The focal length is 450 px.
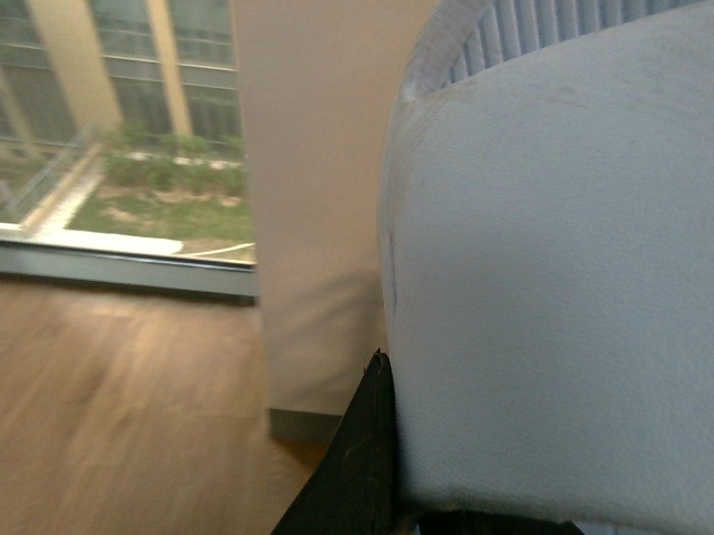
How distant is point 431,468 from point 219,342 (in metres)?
0.965

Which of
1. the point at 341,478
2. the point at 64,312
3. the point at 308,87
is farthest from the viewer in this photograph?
the point at 64,312

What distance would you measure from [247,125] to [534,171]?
1.253 ft

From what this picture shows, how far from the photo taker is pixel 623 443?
0.197 ft

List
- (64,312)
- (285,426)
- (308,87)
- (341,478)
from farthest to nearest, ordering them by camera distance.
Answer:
(64,312) > (285,426) > (308,87) > (341,478)

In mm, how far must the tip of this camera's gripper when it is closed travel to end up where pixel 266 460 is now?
786

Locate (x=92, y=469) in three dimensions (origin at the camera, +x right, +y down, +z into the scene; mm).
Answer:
(-452, 335, 753)

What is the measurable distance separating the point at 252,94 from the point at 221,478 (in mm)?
651

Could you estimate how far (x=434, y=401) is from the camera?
0.073 metres

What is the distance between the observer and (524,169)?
69 mm

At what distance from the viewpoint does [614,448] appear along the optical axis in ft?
0.197

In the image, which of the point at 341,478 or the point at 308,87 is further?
the point at 308,87

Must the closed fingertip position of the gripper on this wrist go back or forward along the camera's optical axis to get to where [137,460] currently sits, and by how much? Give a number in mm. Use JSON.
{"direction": "forward", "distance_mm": 669}

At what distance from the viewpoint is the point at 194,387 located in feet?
2.915

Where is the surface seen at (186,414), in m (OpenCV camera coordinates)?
(-0.324, 0.268, 0.846)

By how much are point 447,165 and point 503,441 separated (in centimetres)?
4.5

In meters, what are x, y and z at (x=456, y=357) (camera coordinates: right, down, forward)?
(0.016, 0.013, 0.071)

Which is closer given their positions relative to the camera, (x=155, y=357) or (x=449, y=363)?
(x=449, y=363)

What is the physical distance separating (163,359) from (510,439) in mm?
978

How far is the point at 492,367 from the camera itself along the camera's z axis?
0.221 ft

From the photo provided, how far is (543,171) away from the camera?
2.68 inches

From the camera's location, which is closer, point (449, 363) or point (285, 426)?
point (449, 363)

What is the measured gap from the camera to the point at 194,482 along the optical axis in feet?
2.475

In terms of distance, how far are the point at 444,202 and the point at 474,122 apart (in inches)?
0.64

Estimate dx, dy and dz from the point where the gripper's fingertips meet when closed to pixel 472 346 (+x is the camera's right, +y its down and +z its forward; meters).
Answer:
(0.009, -0.010, -0.032)

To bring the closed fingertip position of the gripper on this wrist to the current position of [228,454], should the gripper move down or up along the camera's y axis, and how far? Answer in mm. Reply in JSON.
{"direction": "down", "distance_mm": 304}

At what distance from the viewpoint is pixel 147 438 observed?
2.628 ft
